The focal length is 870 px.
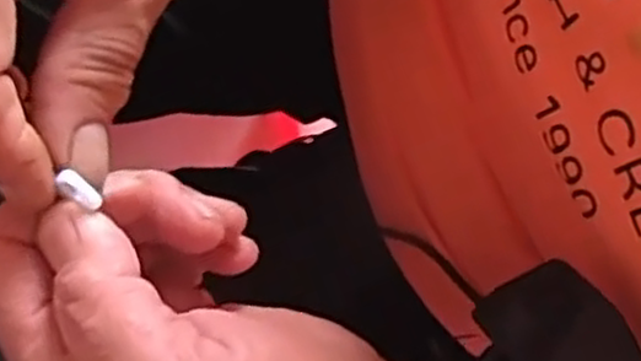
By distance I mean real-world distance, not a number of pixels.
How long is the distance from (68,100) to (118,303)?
0.05 meters

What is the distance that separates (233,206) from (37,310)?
0.213 ft

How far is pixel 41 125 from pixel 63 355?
2.10 inches

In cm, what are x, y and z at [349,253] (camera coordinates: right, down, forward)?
(1.7, 4.4, 54.5)

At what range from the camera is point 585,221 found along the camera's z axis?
240 mm

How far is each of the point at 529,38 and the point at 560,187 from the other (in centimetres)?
4.2

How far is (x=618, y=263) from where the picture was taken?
0.23m

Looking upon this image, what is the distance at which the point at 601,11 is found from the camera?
210 millimetres

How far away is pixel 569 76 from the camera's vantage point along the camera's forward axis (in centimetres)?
23.0

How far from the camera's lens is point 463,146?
32.0 centimetres

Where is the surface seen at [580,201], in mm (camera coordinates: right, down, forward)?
(70, 5, 239)

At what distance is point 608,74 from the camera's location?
0.711 ft

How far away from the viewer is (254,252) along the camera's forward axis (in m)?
0.26

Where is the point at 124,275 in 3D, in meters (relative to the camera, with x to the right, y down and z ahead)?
(-0.044, 0.021, 0.200)

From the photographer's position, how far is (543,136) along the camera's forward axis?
0.25 metres

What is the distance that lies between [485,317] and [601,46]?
7.4cm

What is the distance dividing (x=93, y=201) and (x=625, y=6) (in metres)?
0.13

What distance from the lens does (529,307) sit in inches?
8.73
